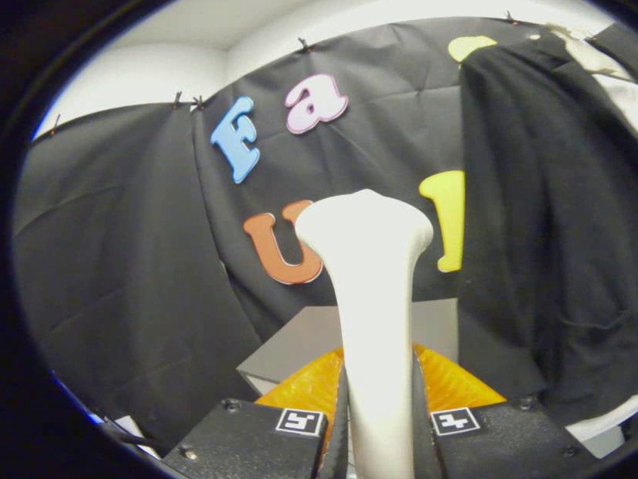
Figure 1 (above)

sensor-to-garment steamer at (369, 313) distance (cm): 11.4
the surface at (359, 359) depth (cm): 10.5
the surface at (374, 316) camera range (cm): 11.3
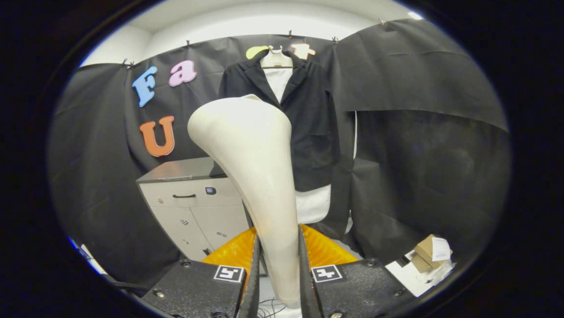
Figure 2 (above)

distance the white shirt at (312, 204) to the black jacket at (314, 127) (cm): 33.9
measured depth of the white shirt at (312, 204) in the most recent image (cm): 58.9
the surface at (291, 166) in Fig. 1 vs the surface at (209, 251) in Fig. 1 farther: surface at (209, 251) in Fig. 1
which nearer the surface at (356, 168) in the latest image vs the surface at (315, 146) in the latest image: surface at (315, 146) in the latest image
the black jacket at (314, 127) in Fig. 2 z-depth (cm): 55.3
